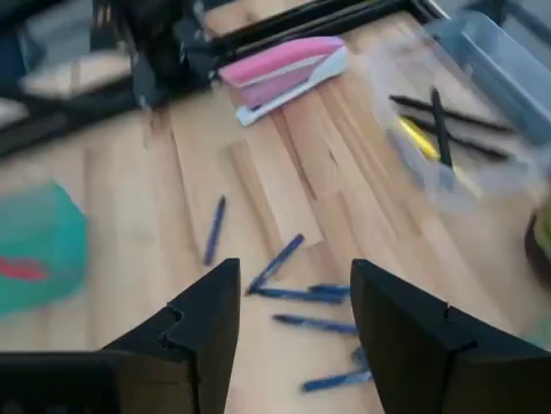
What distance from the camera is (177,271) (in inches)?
16.13

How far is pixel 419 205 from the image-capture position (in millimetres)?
402

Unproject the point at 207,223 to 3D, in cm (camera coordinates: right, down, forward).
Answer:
(-8.0, 2.0, 43.6)

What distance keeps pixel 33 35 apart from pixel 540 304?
37.76 inches

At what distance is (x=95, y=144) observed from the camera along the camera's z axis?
21.24 inches

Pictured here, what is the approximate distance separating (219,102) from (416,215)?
31.1 centimetres

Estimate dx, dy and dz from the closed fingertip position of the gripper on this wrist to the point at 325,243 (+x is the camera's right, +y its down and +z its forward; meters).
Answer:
(0.045, 0.019, 0.289)

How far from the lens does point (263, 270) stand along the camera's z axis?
15.30 inches

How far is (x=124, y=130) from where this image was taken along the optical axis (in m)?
0.544

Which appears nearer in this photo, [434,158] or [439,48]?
[434,158]

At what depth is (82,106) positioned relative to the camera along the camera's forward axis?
0.530 m

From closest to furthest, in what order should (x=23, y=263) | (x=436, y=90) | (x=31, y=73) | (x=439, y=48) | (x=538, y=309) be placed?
(x=538, y=309)
(x=23, y=263)
(x=436, y=90)
(x=439, y=48)
(x=31, y=73)

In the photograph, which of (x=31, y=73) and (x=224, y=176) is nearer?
(x=224, y=176)

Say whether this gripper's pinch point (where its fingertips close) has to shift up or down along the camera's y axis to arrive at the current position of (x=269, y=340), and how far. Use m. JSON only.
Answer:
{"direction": "down", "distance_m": 0.109}

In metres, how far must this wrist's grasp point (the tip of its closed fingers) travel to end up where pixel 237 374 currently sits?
0.275

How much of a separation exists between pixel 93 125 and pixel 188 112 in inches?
6.06

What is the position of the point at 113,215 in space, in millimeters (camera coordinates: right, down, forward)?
(-207, 11, 467)

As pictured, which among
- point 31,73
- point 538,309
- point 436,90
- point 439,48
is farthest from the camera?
point 31,73

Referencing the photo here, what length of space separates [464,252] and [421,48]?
0.301m

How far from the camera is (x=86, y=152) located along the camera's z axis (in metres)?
0.534

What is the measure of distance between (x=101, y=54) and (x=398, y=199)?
0.566 meters

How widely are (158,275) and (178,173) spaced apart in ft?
0.459

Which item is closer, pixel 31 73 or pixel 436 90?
pixel 436 90

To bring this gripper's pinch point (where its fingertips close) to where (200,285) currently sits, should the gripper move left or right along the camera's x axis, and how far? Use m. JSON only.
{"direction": "left", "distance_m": 0.024}

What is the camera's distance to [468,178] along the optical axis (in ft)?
1.328

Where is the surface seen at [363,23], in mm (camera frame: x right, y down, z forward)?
(133, -279, 571)

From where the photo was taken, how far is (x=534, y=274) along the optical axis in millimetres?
346
